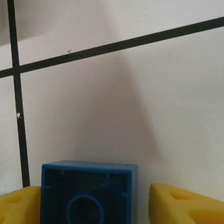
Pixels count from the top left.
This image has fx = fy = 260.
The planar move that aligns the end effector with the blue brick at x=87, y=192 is 0.3 centimeters to the left and 0.5 centimeters up.
